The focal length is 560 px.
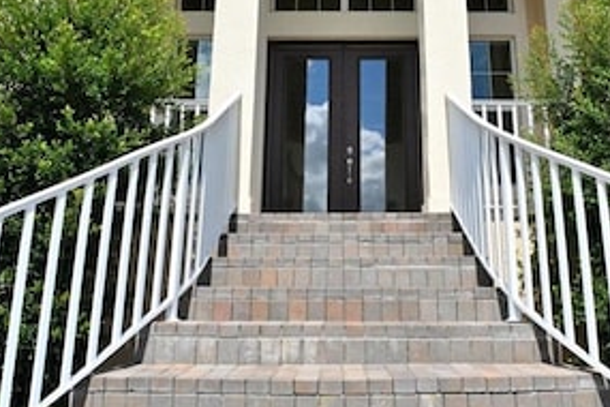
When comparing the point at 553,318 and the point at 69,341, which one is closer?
the point at 69,341

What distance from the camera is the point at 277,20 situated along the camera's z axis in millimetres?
7179

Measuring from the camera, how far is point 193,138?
367 cm

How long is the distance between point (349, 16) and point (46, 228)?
16.5ft

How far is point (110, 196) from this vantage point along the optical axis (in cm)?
282

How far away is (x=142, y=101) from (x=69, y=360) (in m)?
1.73

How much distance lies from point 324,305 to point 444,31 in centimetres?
295

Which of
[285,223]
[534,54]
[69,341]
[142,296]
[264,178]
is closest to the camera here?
[69,341]

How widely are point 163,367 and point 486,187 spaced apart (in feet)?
7.28

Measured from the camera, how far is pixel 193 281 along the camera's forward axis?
3.54 m

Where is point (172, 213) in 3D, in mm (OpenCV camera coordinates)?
(-842, 51, 3732)

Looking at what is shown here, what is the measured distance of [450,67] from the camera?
4968 mm

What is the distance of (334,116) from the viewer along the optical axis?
7116 millimetres

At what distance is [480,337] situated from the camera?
9.96 ft

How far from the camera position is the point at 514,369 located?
9.03ft

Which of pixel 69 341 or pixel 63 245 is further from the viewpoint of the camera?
pixel 63 245

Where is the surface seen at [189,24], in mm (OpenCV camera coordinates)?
(-1493, -2369, 7396)

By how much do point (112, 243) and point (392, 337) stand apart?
1.74 metres

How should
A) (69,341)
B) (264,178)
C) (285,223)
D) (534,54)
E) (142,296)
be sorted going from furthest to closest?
1. (264,178)
2. (285,223)
3. (534,54)
4. (142,296)
5. (69,341)

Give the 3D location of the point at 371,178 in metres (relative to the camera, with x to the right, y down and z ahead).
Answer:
(0.86, -0.32, 7.03)

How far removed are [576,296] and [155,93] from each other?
9.26ft

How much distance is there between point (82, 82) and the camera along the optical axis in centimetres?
346
